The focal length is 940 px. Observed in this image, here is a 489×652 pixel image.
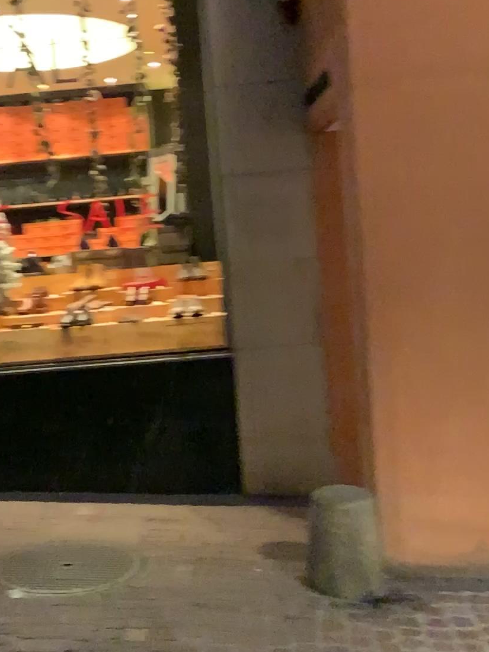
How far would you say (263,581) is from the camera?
4154 millimetres

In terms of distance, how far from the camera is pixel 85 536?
4.70 meters

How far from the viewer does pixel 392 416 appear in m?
4.29

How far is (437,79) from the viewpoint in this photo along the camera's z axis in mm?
4174

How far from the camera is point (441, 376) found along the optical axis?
4256 millimetres

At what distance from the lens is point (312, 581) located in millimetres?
4160

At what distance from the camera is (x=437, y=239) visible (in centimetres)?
421

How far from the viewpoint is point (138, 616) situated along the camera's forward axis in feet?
12.2

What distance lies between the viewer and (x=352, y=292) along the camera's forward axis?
4290mm
